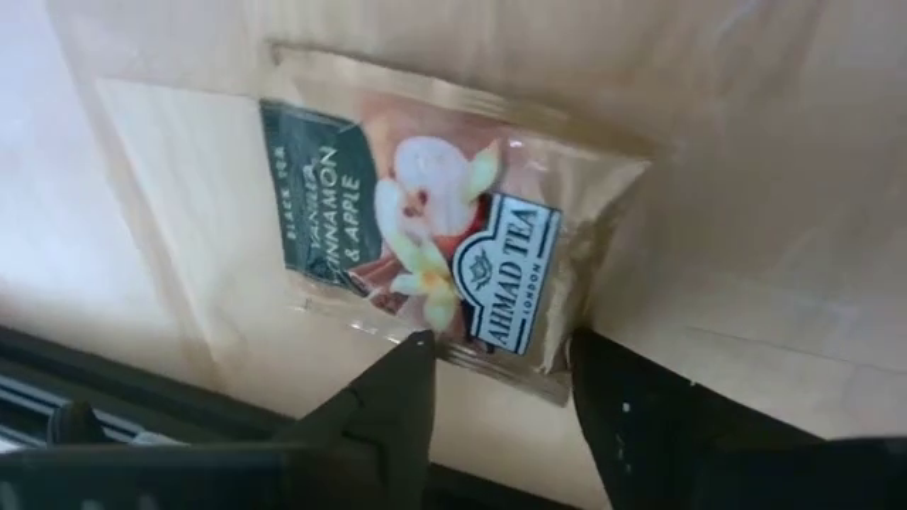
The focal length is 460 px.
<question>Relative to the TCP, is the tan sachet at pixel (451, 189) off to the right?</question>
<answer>No</answer>
